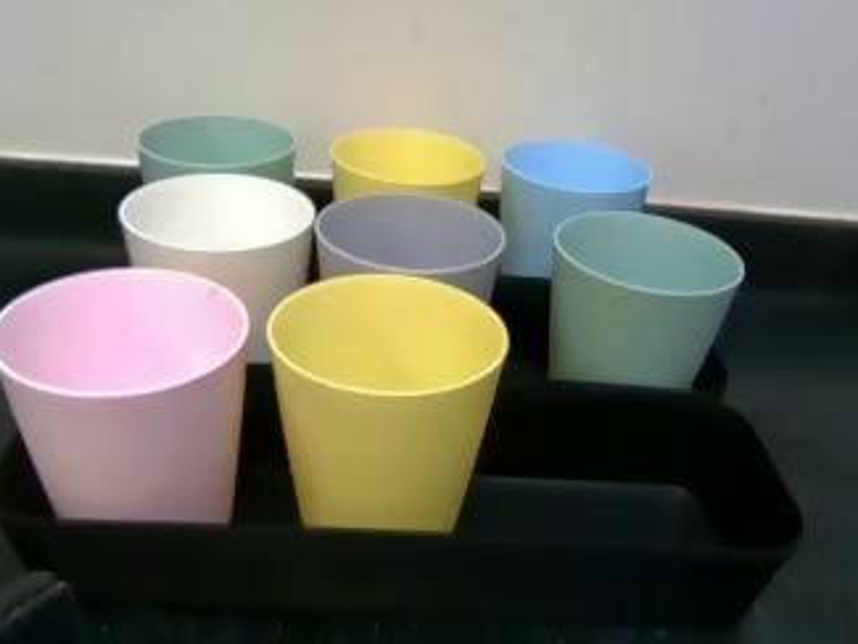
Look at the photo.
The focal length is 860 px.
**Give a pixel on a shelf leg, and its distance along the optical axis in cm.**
Not found.

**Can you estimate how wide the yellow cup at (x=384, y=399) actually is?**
6.4 cm.

